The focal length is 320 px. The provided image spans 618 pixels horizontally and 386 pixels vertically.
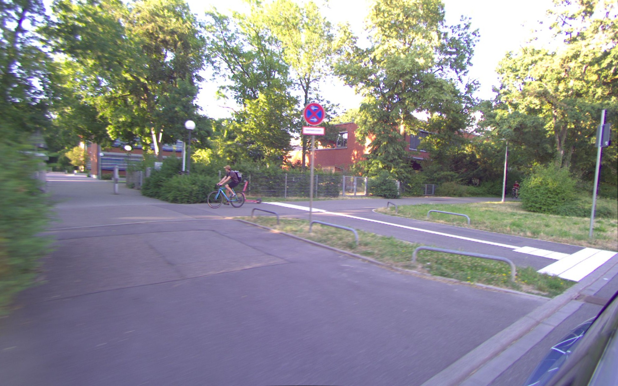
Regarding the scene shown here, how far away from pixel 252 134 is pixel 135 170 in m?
12.6

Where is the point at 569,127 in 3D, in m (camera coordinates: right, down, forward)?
(17.15, -3.87, 20.73)

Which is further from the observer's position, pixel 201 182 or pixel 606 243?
pixel 201 182

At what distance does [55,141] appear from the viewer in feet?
53.6

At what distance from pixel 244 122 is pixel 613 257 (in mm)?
30056

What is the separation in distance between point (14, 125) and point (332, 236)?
13532mm

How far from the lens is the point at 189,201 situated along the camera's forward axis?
1448 centimetres

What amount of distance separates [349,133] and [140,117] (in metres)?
27.5

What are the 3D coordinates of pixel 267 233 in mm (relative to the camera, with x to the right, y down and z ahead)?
(-912, 1050, 7858)

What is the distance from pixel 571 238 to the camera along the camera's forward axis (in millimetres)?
8804

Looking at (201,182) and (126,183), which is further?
(126,183)

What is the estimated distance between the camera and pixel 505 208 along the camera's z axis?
1629cm

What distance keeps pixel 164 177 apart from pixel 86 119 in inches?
912

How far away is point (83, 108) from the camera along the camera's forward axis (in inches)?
1259

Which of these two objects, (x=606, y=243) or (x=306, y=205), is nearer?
(x=606, y=243)

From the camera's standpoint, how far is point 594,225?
1093 centimetres

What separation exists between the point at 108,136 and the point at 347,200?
28420 mm

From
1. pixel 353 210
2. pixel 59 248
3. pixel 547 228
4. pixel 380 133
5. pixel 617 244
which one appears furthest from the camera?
pixel 380 133

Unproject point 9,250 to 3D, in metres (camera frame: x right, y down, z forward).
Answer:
(-2.93, 0.58, 3.17)

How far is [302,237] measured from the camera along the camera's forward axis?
7425 millimetres

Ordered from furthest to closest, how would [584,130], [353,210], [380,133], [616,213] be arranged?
[380,133] → [584,130] → [616,213] → [353,210]

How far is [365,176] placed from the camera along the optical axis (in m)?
24.3

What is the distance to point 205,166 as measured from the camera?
1733cm
